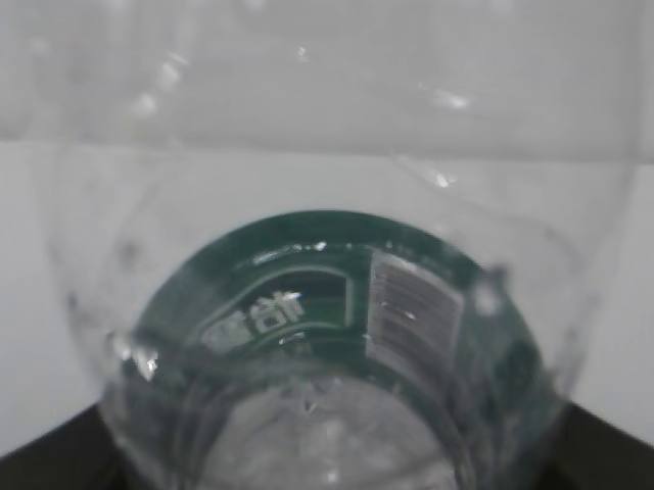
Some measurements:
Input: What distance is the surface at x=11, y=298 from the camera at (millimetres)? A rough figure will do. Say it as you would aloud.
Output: two hundred sixteen millimetres
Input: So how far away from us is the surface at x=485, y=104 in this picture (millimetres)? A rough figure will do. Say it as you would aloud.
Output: three hundred fifty-five millimetres
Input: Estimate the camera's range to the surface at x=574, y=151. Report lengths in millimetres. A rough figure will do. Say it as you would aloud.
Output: three hundred seventy-one millimetres
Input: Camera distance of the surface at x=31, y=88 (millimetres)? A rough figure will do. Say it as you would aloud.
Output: three hundred forty-six millimetres
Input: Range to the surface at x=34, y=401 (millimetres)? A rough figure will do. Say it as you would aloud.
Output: one hundred seventy-three millimetres
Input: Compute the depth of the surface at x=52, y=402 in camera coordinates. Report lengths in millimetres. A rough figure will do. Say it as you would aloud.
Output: one hundred seventy-three millimetres
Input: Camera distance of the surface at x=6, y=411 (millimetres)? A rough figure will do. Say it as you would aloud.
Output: one hundred sixty-nine millimetres
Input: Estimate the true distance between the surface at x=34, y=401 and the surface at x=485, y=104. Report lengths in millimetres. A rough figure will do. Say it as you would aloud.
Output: three hundred fourteen millimetres
